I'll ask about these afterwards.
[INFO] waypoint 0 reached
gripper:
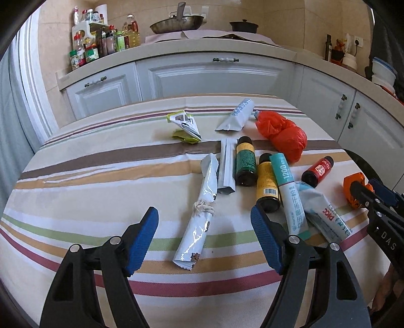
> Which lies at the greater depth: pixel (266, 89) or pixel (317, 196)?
Pixel (266, 89)
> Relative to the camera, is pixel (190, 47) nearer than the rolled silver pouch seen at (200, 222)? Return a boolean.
False
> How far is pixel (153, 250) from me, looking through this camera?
Roughly 11.4 cm
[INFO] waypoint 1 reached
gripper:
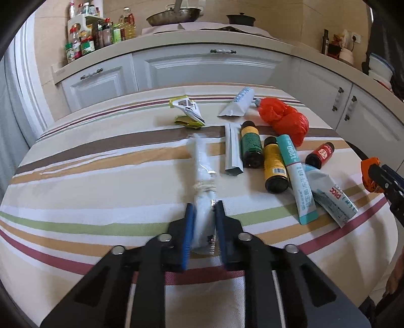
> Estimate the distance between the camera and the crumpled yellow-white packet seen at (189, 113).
Roughly 19.9 cm
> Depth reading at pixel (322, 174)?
Roughly 12.1 cm
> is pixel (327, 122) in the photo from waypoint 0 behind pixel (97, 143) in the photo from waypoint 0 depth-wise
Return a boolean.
True
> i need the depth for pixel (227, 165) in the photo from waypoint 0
Roughly 16.7 cm
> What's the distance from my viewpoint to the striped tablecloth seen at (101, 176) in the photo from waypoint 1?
Roughly 15.3 cm
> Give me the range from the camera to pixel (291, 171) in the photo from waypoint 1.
Roughly 12.9 cm
